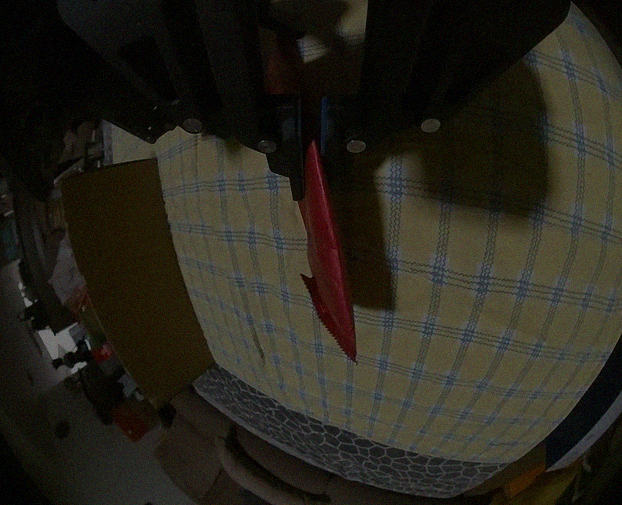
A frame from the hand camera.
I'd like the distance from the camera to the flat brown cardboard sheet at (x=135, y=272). About 24.0 cm.
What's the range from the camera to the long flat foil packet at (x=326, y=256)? About 9.5 cm.
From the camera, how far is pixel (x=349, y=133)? About 7.1 cm.
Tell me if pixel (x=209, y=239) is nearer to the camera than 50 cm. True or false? True.
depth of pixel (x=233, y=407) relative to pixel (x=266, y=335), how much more About 19.6 cm.
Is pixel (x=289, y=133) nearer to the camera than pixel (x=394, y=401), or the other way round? Pixel (x=289, y=133).
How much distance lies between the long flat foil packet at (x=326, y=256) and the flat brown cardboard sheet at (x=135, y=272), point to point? About 26.9 cm.
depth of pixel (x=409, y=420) About 18.1 cm.
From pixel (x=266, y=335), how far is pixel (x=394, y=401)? About 14.5 cm.
